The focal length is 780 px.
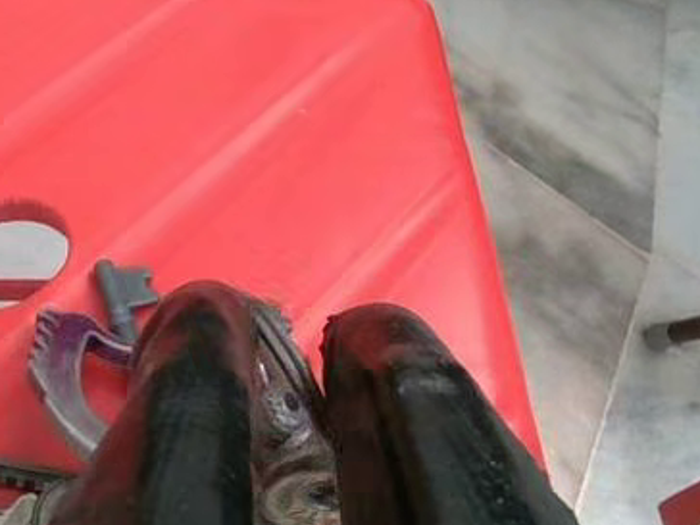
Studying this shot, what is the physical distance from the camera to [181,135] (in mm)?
196

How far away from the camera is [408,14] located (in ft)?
0.78

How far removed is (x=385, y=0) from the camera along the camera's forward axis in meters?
0.24

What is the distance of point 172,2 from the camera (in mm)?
220

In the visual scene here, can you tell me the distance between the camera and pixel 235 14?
223 mm

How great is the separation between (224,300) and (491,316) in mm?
106

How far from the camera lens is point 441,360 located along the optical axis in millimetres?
79

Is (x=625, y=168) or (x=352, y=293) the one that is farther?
(x=625, y=168)

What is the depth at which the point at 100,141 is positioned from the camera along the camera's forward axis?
189mm

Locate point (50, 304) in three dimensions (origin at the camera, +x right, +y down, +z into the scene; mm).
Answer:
(-65, 9, 163)

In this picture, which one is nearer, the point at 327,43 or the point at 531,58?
the point at 327,43

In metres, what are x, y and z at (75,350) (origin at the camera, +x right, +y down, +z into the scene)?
(-0.057, 0.018, 0.155)

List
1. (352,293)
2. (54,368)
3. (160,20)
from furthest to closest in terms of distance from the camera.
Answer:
(160,20) > (352,293) > (54,368)

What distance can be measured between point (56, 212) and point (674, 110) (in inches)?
33.91

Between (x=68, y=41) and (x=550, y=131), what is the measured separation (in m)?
0.72

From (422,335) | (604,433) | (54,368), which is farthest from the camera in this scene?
(604,433)

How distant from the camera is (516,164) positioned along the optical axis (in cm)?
82.7

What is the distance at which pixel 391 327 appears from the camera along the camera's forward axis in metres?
0.09

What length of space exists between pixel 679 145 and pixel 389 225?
0.78 metres

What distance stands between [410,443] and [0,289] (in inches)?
5.03

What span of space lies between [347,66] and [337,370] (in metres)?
0.15

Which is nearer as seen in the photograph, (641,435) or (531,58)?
(641,435)

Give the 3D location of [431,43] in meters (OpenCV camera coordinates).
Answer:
(0.023, -0.063, 0.236)
